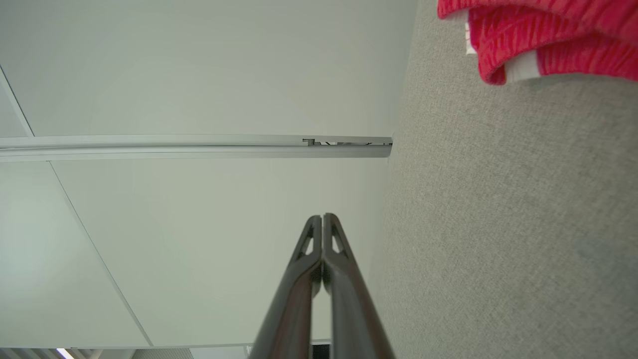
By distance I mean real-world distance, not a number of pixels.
Q1. Straight-line distance, the spot at pixel (512,271) to the spot at pixel (586,271)?
A1. 1.6 inches

Q2. Tell me how far into the scene the spot at pixel (56,58) sits, measured from the camera.
A2. 19.1 inches

Q3. Where along the depth axis is the spot at pixel (512,271), counting from the camera?
A3. 5.8 inches

Q4. How far does the camera sit from the spot at pixel (578,302)?
A4. 4.3 inches

Q5. Quick one: depth of the spot at pixel (173,100)?
A5. 21.3 inches

Q6. What's the depth to the spot at pixel (586,271)?
A6. 4.2 inches

